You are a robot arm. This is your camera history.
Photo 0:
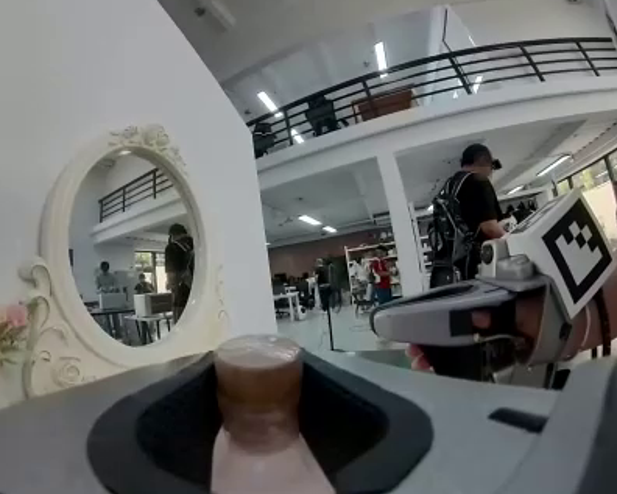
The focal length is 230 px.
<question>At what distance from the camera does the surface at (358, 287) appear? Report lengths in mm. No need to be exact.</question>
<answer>Around 5754 millimeters</answer>
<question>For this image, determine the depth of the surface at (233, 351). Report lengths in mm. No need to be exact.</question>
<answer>Around 83 millimeters</answer>
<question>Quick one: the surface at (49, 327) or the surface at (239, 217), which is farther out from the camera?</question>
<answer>The surface at (239, 217)</answer>
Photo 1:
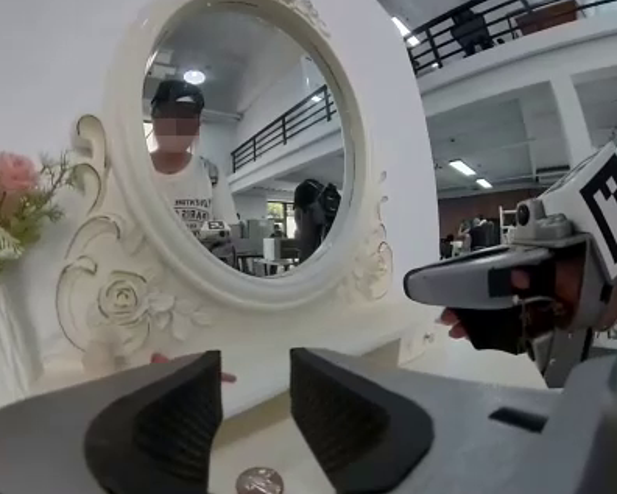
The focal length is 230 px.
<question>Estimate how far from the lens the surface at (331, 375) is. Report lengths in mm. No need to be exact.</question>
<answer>Around 76 millimeters</answer>
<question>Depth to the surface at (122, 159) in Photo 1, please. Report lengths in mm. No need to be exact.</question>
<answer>Around 213 millimeters</answer>
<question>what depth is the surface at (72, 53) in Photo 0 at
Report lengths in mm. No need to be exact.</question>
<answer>Around 315 millimeters</answer>
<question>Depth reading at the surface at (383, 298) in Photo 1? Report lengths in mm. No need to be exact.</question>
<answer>Around 584 millimeters</answer>
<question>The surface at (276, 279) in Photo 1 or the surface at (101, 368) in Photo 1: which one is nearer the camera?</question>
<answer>The surface at (101, 368) in Photo 1</answer>
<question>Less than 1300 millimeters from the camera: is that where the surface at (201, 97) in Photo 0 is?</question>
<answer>Yep</answer>
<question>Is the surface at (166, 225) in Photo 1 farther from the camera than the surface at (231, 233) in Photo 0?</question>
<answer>Nope</answer>
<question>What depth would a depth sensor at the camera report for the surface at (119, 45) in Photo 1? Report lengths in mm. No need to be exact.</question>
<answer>Around 191 millimeters</answer>
